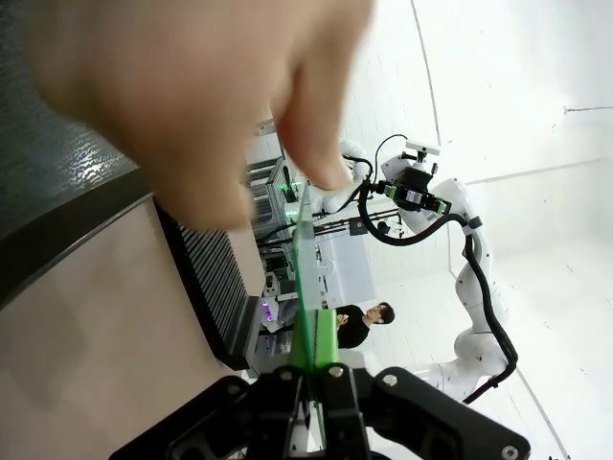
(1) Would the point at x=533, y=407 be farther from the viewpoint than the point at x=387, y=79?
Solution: No.
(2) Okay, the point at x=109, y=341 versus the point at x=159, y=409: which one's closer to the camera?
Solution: The point at x=109, y=341.
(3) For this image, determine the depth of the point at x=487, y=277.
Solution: 76.8 centimeters.
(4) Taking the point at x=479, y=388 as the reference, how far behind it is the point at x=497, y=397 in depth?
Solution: 190.8 centimeters.
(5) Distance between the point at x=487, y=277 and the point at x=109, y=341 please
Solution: 79.5 centimeters.
